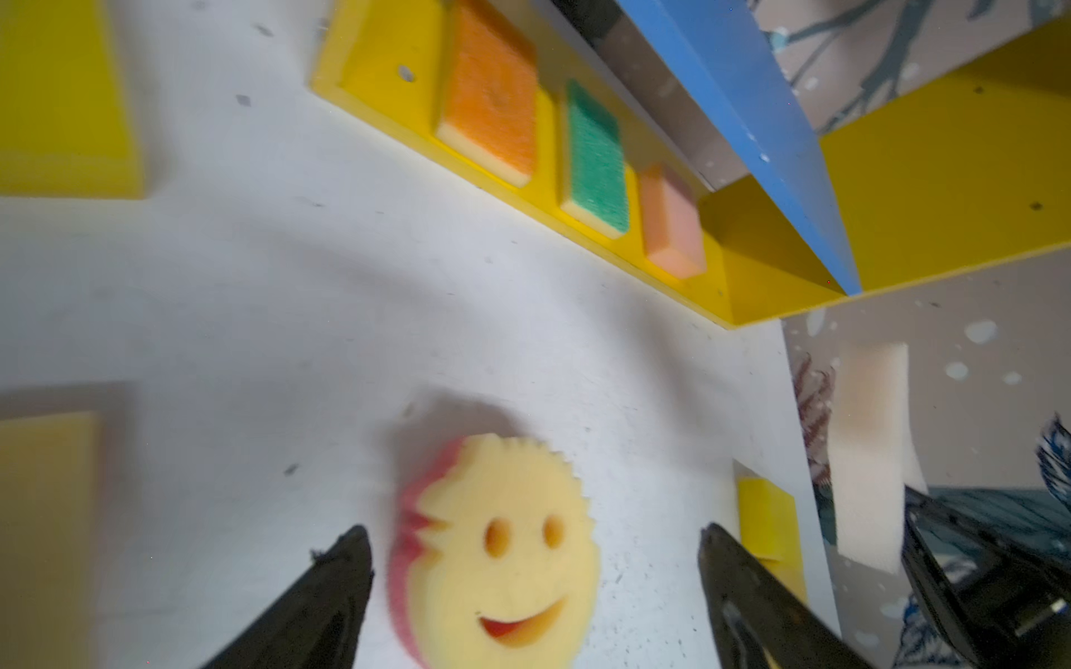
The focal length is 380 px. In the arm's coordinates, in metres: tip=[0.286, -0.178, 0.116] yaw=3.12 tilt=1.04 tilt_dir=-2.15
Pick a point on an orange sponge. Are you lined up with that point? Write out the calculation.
Orange sponge: pixel (492, 80)
Going straight down, the gripper lands at: (367, 515)
Offset right in the image ≈ 0.032 m
Offset up in the image ≈ 0.242 m
Image right, in the arm's axes = (cos(yaw), sin(yaw)) = (cos(3.12), sin(3.12)) = (-1.000, 0.022)
Image up, in the arm's axes = (-sin(yaw), cos(yaw)) = (-0.022, -1.000)
Move = offset right × image right + offset up × image up = 0.032 × (-1.000, 0.022) + 0.242 × (-0.022, -1.000) = (-0.037, -0.241) m
Target = tip + move = (0.286, -0.178) + (-0.037, -0.241) = (0.249, -0.419) m
Length of the move = √((-0.037)² + (-0.241)²) = 0.244 m
Lined up (within 0.02 m)? 0.244 ≥ 0.02, so no
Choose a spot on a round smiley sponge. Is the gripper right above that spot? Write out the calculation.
Round smiley sponge: pixel (492, 575)
Going straight down, the gripper lands at: (367, 515)
Offset right in the image ≈ 0.041 m
Offset up in the image ≈ -0.022 m
Image right, in the arm's axes = (cos(yaw), sin(yaw)) = (cos(3.12), sin(3.12)) = (-1.000, 0.022)
Image up, in the arm's axes = (-sin(yaw), cos(yaw)) = (-0.022, -1.000)
Move = offset right × image right + offset up × image up = 0.041 × (-1.000, 0.022) + (-0.022) × (-0.022, -1.000) = (-0.041, 0.023) m
Target = tip + move = (0.286, -0.178) + (-0.041, 0.023) = (0.245, -0.155) m
Length of the move = √((-0.041)² + 0.023²) = 0.047 m
Lined up (within 0.02 m)? 0.047 ≥ 0.02, so no
